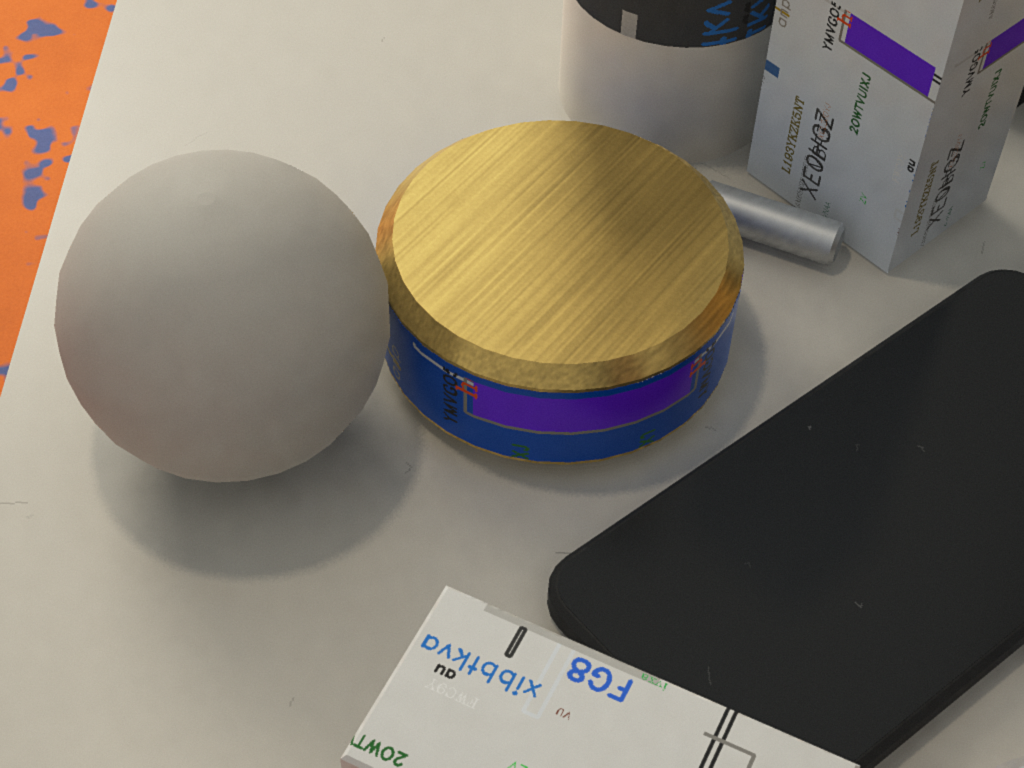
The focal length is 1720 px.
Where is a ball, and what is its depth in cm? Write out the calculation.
Location: (222, 316)
Edges: (104, 198), (340, 433)
Apparent span = sqrt((340 - 104)**2 + (433 - 198)**2) = 333 px
Real span ~ 6.9 cm
Depth = focal length * real span / apparent span = 1720 * 6.9 / 333 = 35.6 cm
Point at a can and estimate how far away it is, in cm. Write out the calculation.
Location: (559, 290)
Edges: (389, 307), (742, 275)
Apparent span = sqrt((742 - 389)**2 + (307 - 275)**2) = 354 px
Real span ~ 8.0 cm
Depth = focal length * real span / apparent span = 1720 * 8.0 / 354 = 38.9 cm
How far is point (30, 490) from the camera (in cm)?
38.8
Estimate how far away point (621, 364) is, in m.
0.371
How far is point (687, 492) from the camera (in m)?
0.382
